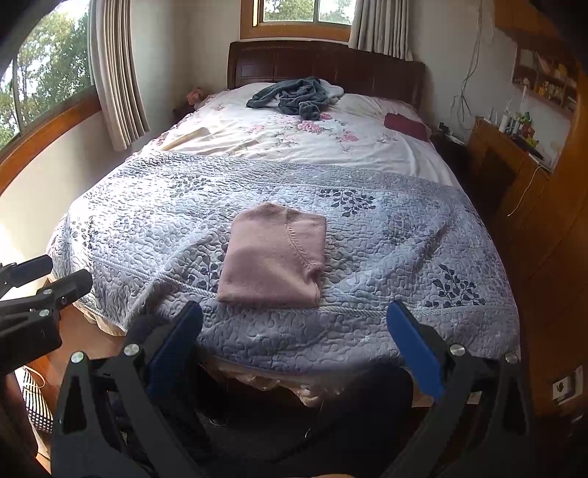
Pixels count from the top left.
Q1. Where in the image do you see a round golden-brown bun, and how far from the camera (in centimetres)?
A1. I can't find the round golden-brown bun in this picture.

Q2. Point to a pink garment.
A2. x=273, y=255

